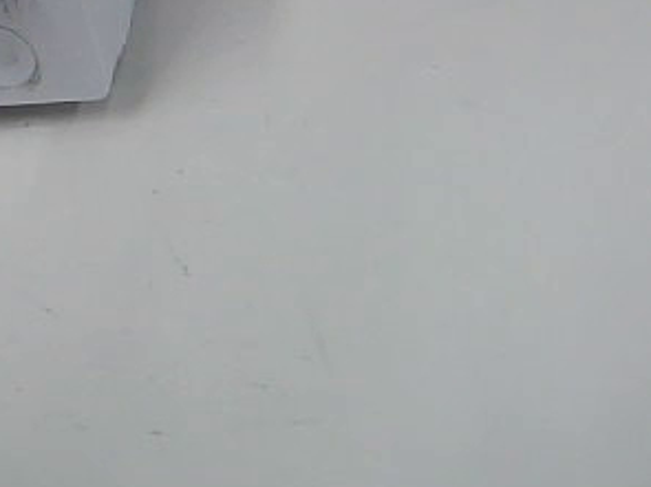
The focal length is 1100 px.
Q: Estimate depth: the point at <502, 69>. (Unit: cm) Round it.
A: Around 55 centimetres
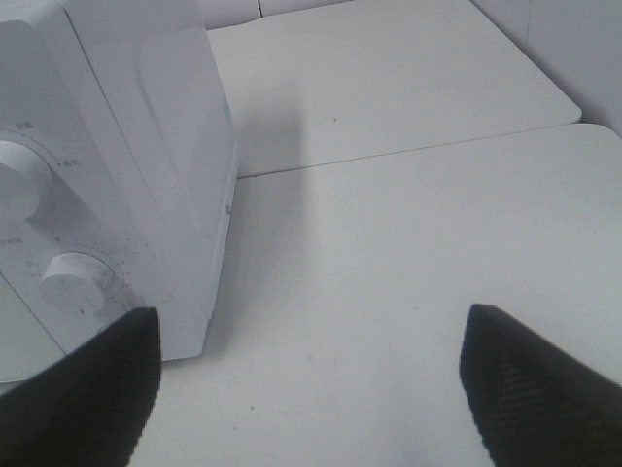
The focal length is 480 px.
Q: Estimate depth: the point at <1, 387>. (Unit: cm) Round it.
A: Around 37 centimetres
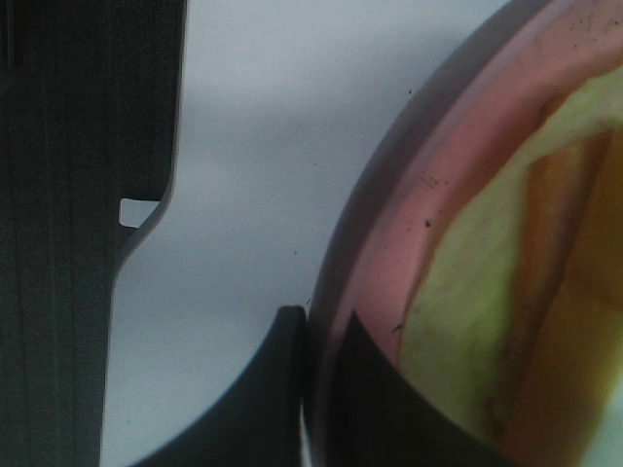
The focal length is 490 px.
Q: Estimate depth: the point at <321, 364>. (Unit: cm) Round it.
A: Around 9 centimetres
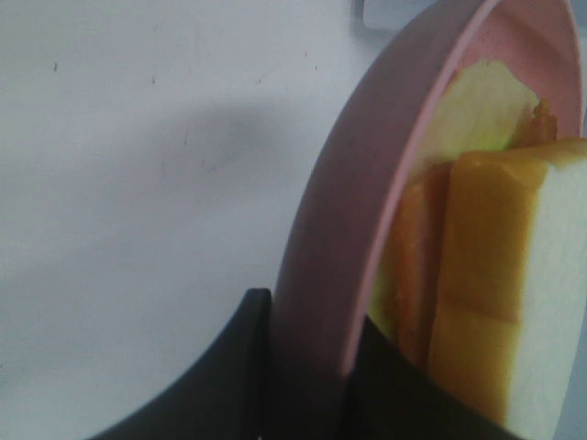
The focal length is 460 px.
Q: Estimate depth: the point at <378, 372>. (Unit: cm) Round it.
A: Around 8 centimetres
